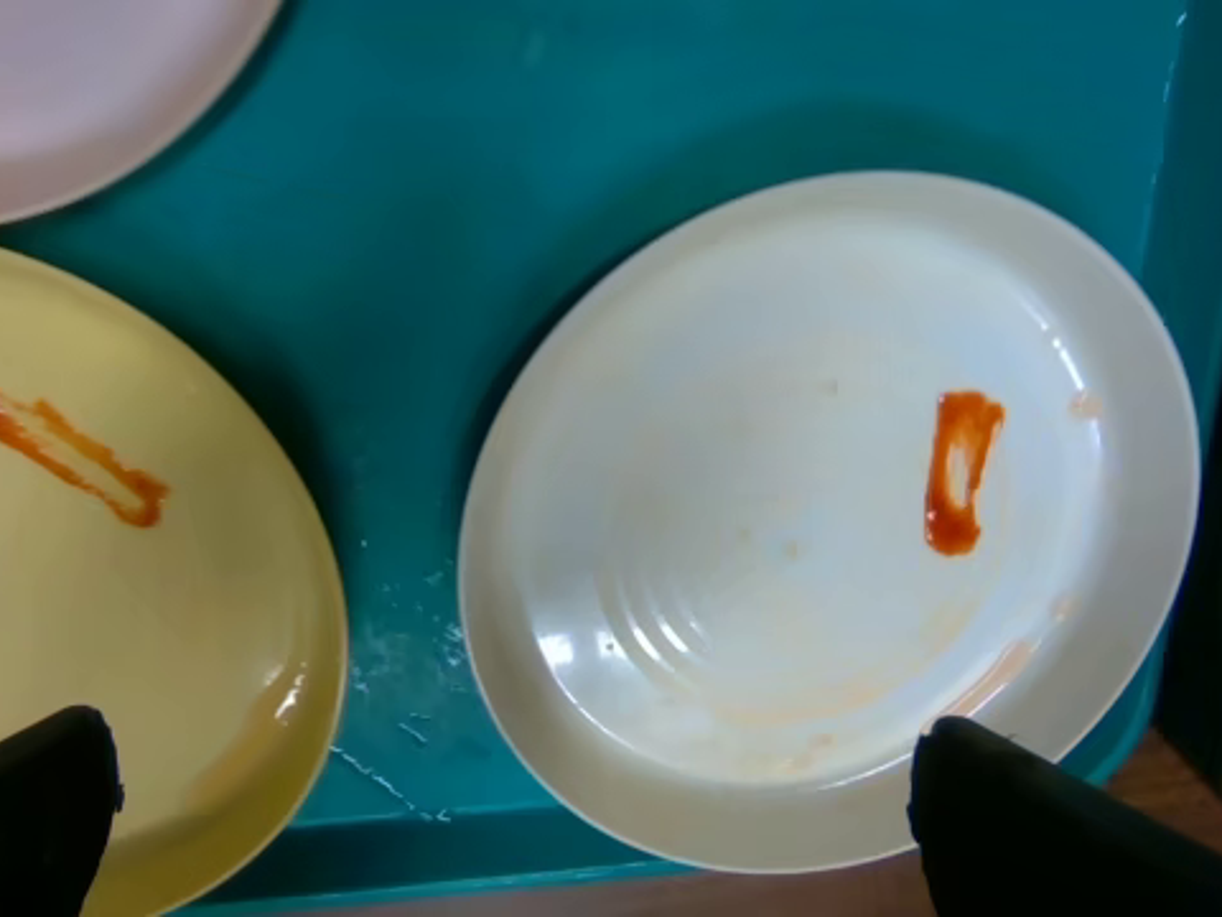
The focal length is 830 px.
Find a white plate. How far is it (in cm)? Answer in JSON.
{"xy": [729, 632], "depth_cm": 22.7}
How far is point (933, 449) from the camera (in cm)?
21.6
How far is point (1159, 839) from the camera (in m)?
0.065
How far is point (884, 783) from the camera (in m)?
0.244
